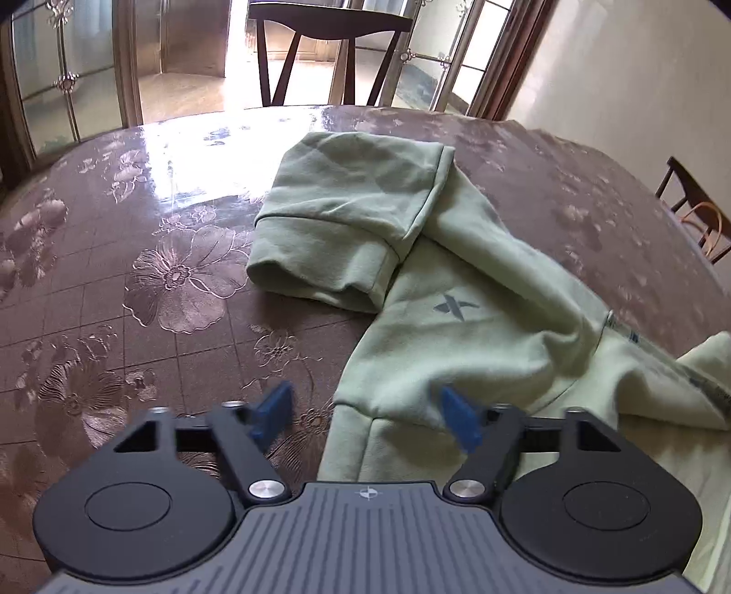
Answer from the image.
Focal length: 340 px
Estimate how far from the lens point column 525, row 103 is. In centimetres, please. It's roughly 196.1 centimetres from the lens.
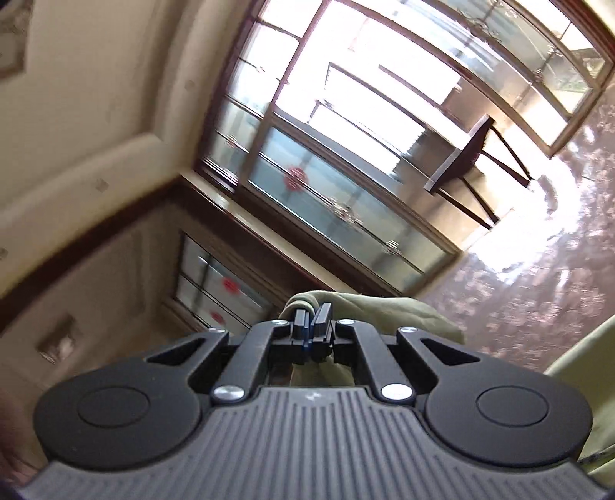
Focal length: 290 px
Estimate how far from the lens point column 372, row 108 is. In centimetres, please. It's roughly 307.1 centimetres from the lens.
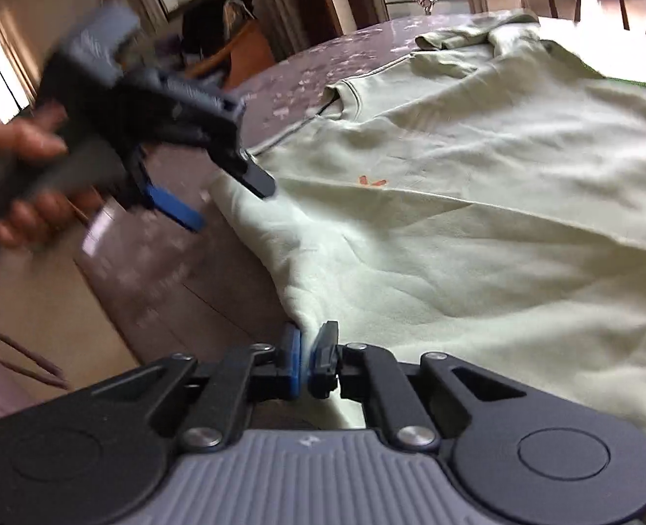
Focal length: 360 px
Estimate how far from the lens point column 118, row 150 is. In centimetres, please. It's roughly 22.1 centimetres from the lens.
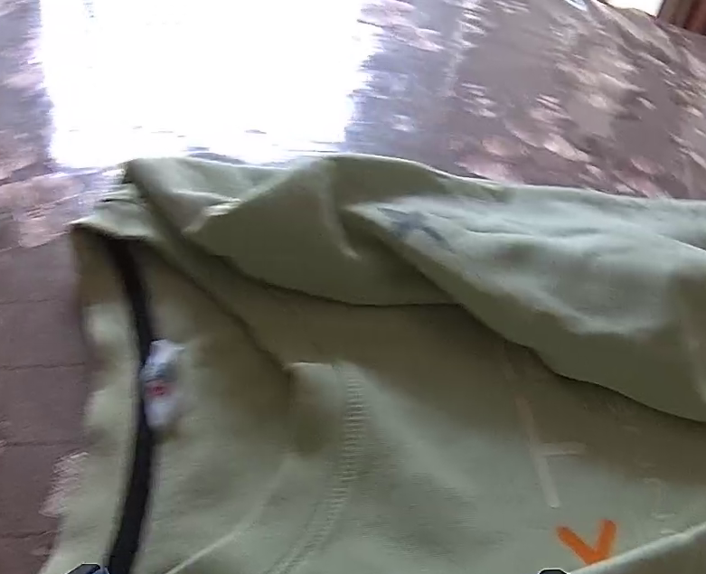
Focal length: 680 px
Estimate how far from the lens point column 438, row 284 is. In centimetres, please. It's roughly 26.3 centimetres from the lens.
